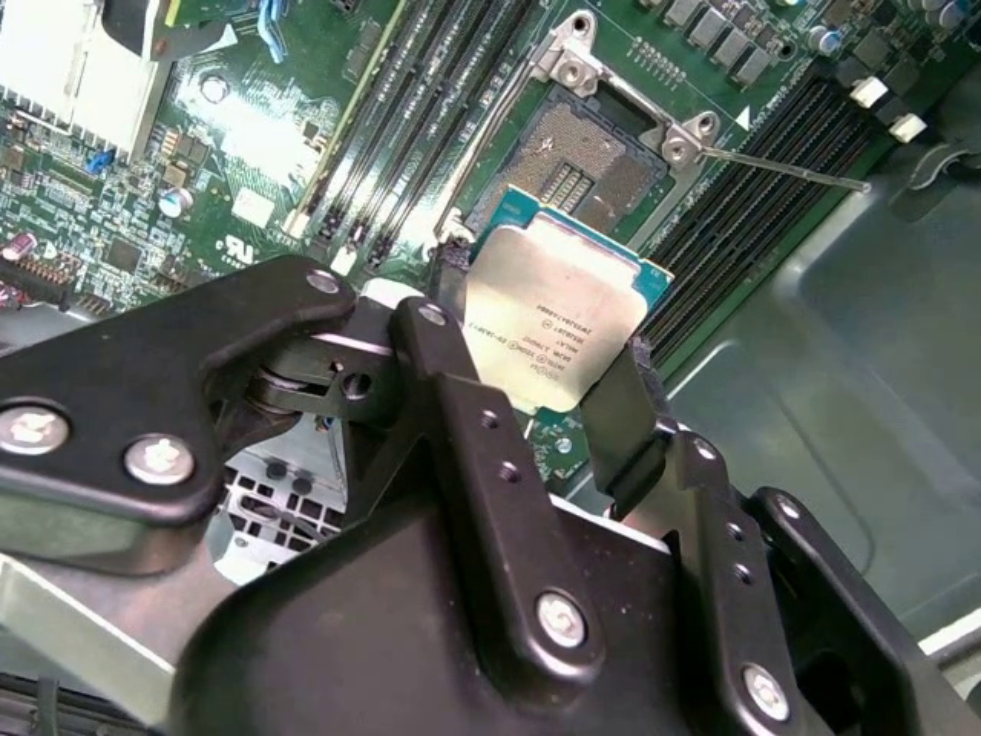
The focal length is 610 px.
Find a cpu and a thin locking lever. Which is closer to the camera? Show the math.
Cpu: pixel (570, 315), depth ~ 14.5 cm
Thin locking lever: pixel (782, 167), depth ~ 22.0 cm
Comparison: 14.5 < 22.0
Closer: cpu
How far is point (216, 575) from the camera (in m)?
0.064
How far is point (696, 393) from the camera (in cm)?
25.6
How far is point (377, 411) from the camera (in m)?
0.110
